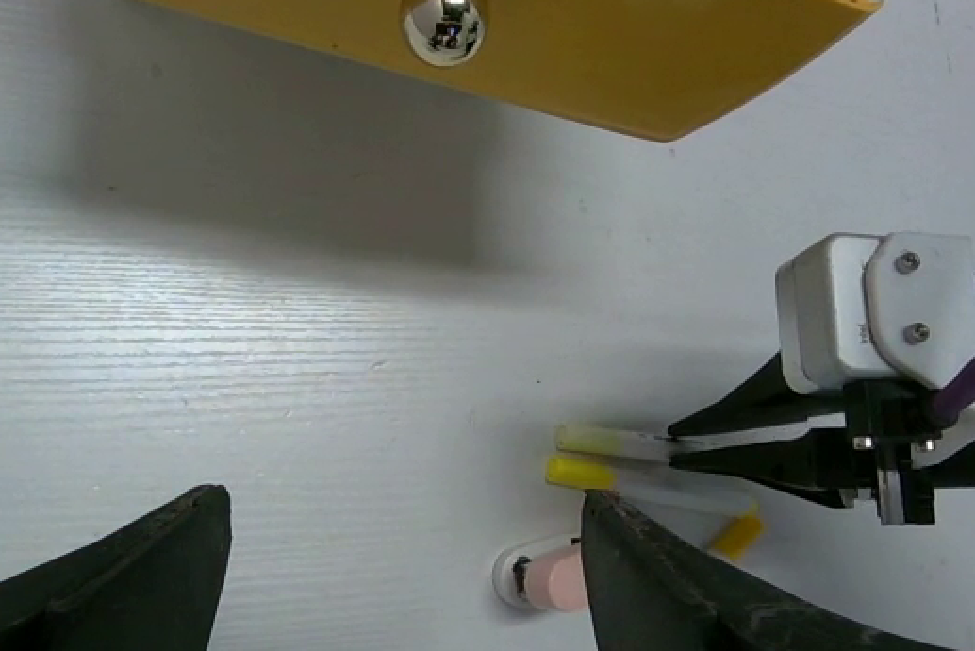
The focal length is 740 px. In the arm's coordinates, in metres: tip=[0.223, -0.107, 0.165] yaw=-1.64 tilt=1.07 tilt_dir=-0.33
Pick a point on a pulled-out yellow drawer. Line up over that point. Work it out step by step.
Pulled-out yellow drawer: at (651, 50)
Where the gripper would land: (249, 508)
Offset right in the picture ≈ 0.077 m
Offset up in the picture ≈ 0.126 m
Picture right, in the arm's axes = (cos(yaw), sin(yaw)) = (cos(-1.64), sin(-1.64)) = (-0.069, -0.998)
Picture up, in the arm's axes = (-sin(yaw), cos(yaw)) = (0.998, -0.069)
Move = offset right × picture right + offset up × picture up = 0.077 × (-0.069, -0.998) + 0.126 × (0.998, -0.069) = (0.120, -0.086) m
New position = tip + move = (0.223, -0.107) + (0.120, -0.086) = (0.343, -0.193) m
Distance to move = √(0.120² + (-0.086)²) = 0.148 m
Lined up before moving (within 0.02 m)? 0.148 ≥ 0.02, so no
